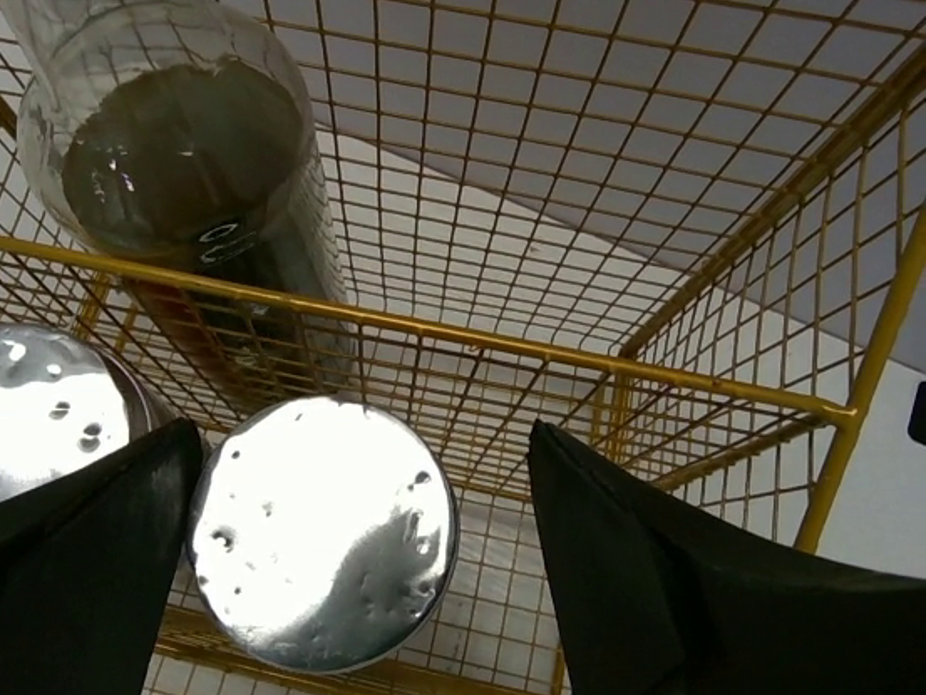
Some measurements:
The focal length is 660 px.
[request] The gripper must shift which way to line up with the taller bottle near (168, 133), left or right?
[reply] Left.
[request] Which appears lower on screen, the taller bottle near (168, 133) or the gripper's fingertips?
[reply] The gripper's fingertips.
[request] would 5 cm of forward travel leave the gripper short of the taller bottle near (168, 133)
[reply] No.
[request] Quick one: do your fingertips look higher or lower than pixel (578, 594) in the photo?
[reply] Higher.
